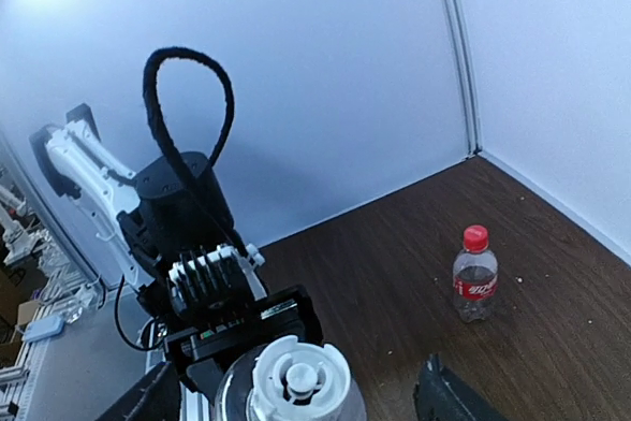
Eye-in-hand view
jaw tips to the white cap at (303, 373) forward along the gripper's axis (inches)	0.3
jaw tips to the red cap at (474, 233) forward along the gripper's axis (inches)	11.2
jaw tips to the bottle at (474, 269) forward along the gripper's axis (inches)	11.0
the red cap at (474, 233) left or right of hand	right
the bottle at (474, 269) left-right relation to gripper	right
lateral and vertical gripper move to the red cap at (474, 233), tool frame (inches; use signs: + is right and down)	8.5, 4.7
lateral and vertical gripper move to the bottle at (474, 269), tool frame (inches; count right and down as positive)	9.0, 6.7
